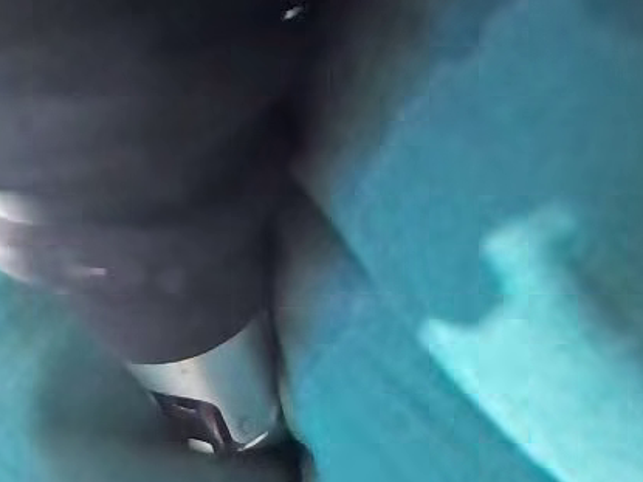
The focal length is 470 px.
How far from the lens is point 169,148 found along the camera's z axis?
6.3 cm

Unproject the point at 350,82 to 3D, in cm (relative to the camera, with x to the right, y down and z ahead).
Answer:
(0.4, -2.1, 6.4)

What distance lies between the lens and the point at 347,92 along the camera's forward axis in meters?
0.06

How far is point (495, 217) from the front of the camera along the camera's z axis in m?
0.06

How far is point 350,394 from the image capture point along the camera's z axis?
0.07 metres

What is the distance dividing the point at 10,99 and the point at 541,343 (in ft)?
0.24

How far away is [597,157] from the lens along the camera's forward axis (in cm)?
5.8

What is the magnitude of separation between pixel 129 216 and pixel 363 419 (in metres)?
0.04

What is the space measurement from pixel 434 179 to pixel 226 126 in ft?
0.10

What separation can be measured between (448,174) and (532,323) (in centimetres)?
2.3

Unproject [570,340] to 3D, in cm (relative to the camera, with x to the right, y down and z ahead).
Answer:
(3.3, 1.3, 6.0)

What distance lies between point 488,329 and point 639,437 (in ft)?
0.08

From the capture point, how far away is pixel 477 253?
63 mm

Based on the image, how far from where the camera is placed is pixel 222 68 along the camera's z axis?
63mm

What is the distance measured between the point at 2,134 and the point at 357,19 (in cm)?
4.7

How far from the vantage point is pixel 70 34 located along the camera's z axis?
53mm

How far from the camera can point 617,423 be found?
2.31 inches

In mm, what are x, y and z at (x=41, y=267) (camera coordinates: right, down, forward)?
(-42, 4, 69)
